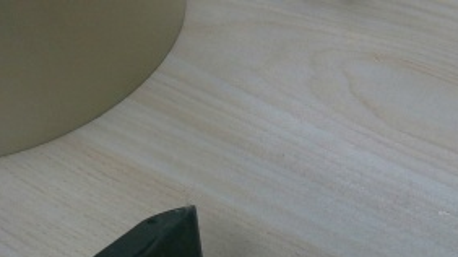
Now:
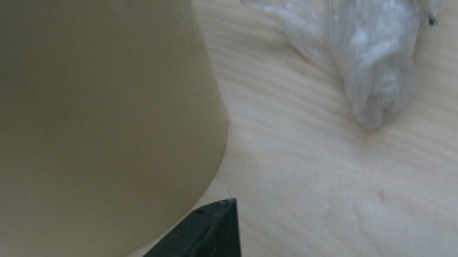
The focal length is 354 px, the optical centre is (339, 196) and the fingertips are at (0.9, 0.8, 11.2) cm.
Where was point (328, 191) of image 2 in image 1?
[312, 56]
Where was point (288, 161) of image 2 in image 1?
[261, 30]
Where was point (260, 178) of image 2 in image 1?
[227, 48]
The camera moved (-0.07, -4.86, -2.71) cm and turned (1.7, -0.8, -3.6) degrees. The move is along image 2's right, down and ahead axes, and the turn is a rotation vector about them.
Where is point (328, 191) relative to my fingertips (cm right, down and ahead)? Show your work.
In image 1: (312, 56)
Lens distortion: small
Without the rotation = (312, 56) rotated by (-1.7, 0.8, 3.6) degrees = (326, 67)
Shift in y = 67 − 191 = -124 px
Pixels from centre = 67 − 196 = -129 px
Depth = (focal length × move down − pixels from centre × move ahead) / shift = (354 × (-4.86) − (-129) × (-2.71)) / (-124) = (-1720.44 − 349.59) / (-124) = -2070.03 / (-124) = 16.7 cm
Right of the camera = (x − centre x) × depth / focal length = (328 − 339) × 16.7 / 354 = -0.5 cm
Down from the camera = (y − centre y) × depth / focal length = (191 − 196) × 16.7 / 354 = -0.2 cm
Offset = (right, down, depth) − fingertips = (-0.5, -0.2, 16.7) − (0.9, 0.8, 11.2) = (-1.4, -1.0, 5.5) cm
Would the fingertips close on that exact spot? no
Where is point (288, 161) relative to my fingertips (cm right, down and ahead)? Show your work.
In image 1: (261, 30)
Lens distortion: small
Without the rotation = (261, 30) rotated by (-1.7, 0.8, 3.6) degrees = (277, 39)
Shift in y = 39 − 161 = -122 px
Pixels from centre = 39 − 196 = -157 px
Depth = (focal length × move down − pixels from centre × move ahead) / shift = (354 × (-4.86) − (-157) × (-2.71)) / (-122) = (-1720.44 − 425.47) / (-122) = -2145.91 / (-122) = 17.6 cm
Right of the camera = (x − centre x) × depth / focal length = (288 − 339) × 17.6 / 354 = -2.5 cm
Down from the camera = (y − centre y) × depth / focal length = (161 − 196) × 17.6 / 354 = -1.7 cm
Offset = (right, down, depth) − fingertips = (-2.5, -1.7, 17.6) − (0.9, 0.8, 11.2) = (-3.4, -2.5, 6.4) cm
Would the fingertips close on that exact spot? no
